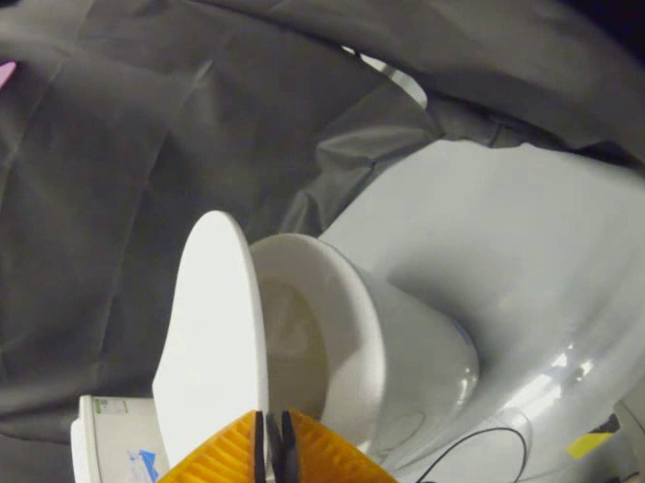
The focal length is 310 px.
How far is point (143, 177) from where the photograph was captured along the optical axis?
29.91 inches

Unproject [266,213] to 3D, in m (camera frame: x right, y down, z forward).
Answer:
(-0.183, -0.108, 1.035)

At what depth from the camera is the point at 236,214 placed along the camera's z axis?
3.202ft

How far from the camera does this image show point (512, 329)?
1.495 ft

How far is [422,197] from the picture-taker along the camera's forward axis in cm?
76.5

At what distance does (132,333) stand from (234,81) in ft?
3.25

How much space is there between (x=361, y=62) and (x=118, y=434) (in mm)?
1043

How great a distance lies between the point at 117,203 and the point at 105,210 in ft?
0.14

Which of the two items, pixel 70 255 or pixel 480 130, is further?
pixel 70 255

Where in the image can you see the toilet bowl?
[346, 322]

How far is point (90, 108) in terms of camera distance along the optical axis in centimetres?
57.4

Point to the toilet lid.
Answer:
(214, 343)

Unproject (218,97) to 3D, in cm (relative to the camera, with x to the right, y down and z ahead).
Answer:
(-25.0, -45.2, 71.4)

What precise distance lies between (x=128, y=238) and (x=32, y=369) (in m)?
0.72

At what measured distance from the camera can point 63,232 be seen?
0.66m

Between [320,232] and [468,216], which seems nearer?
[468,216]

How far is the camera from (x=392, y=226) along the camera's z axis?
0.81m

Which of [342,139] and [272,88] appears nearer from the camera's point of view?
[272,88]

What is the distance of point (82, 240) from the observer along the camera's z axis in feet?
2.33
